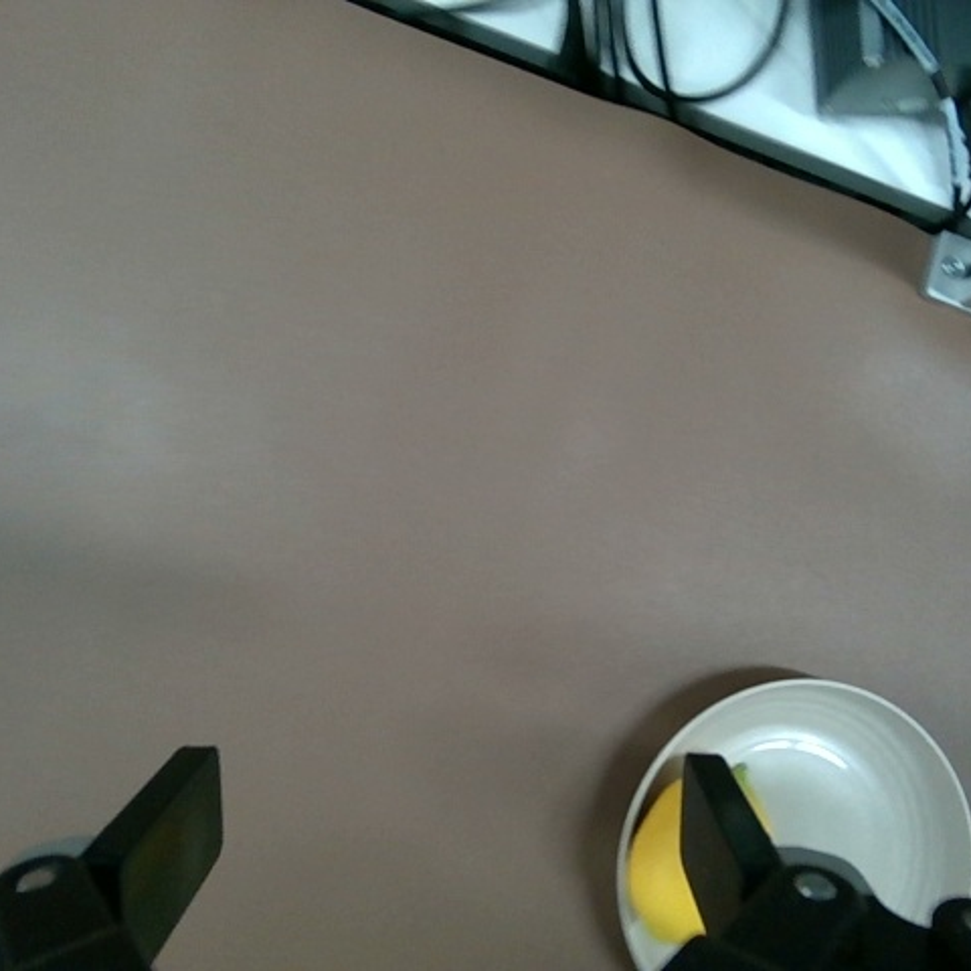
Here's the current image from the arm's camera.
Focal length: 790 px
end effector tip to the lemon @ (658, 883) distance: 258 mm
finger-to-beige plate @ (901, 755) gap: 351 mm
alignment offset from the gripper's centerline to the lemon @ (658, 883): right by 85 mm, down by 142 mm
